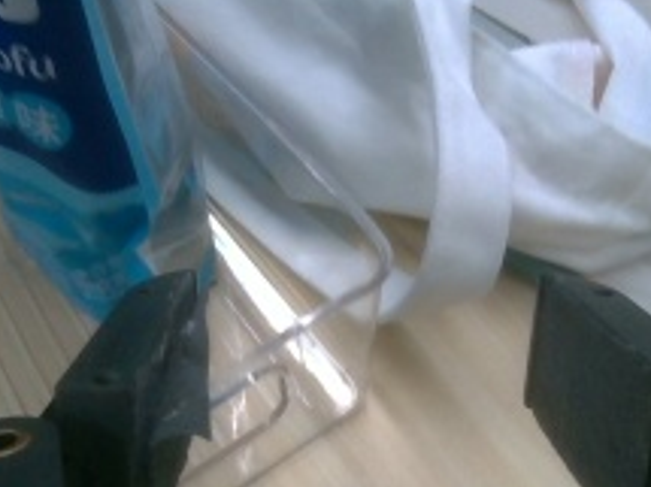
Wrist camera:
- estimated depth of the tote bag @ (601, 137) (centimetres): 20.7
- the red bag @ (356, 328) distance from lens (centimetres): Can't see any red bag.
- can see the snack bag: Yes.
